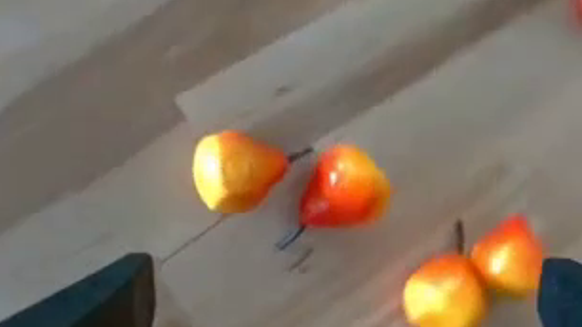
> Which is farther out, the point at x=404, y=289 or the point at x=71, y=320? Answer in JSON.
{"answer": "point at x=404, y=289"}
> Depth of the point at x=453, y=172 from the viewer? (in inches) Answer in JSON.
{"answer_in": 10.5}
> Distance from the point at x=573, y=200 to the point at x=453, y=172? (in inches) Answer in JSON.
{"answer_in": 2.4}
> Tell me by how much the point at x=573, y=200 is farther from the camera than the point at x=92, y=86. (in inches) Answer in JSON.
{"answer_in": 1.8}
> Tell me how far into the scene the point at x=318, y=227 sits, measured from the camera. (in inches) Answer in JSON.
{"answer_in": 9.8}
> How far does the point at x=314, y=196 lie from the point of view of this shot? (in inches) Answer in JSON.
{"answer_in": 9.1}
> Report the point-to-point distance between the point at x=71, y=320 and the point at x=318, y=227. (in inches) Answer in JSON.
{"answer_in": 7.0}
